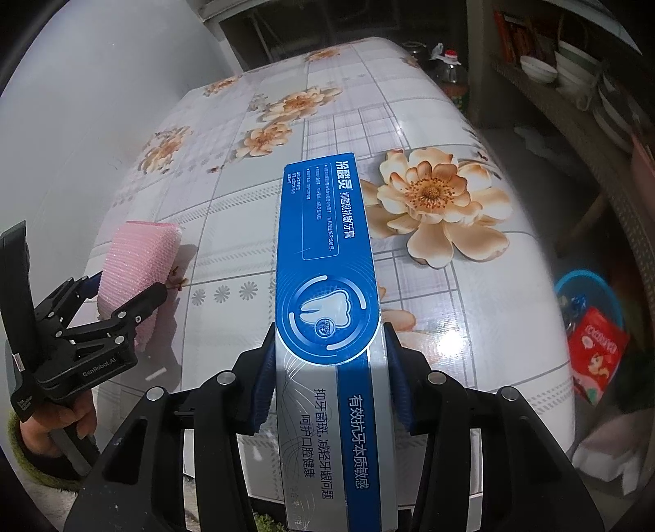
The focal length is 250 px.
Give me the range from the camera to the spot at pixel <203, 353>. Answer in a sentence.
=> The spot at pixel <203, 353> has a depth from the camera of 15.9 cm.
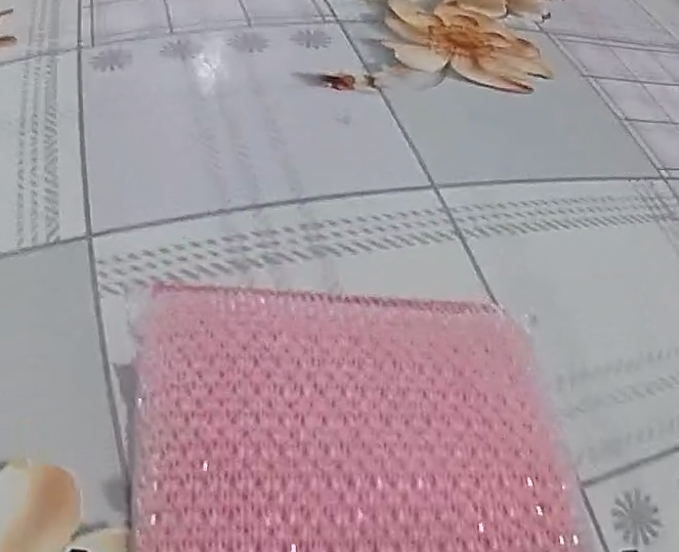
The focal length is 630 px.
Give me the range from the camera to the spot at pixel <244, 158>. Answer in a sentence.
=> The spot at pixel <244, 158> has a depth from the camera of 18.3 cm.
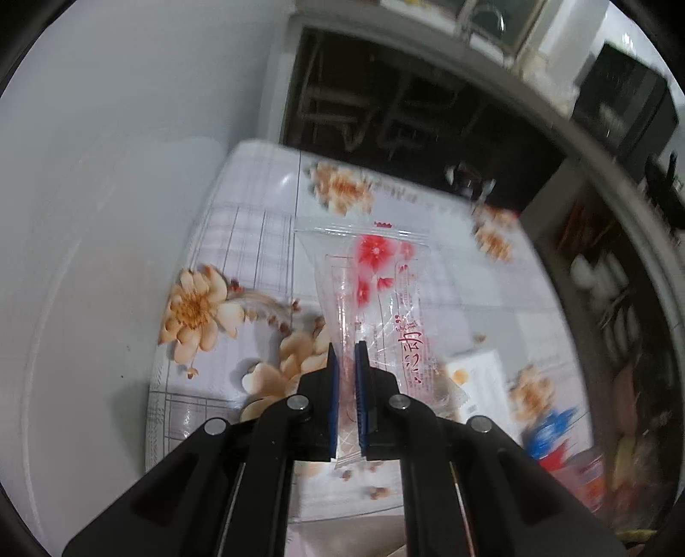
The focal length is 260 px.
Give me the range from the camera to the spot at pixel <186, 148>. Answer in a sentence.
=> The spot at pixel <186, 148> has a depth from the camera of 18.3 cm.
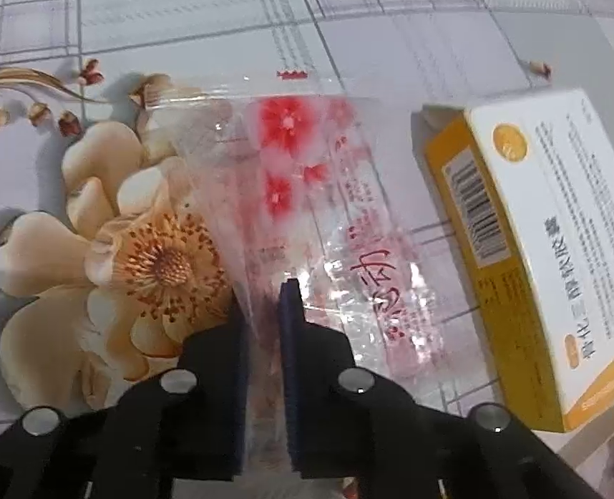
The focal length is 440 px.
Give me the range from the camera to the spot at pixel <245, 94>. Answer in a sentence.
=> The spot at pixel <245, 94> has a depth from the camera of 15.5 cm.
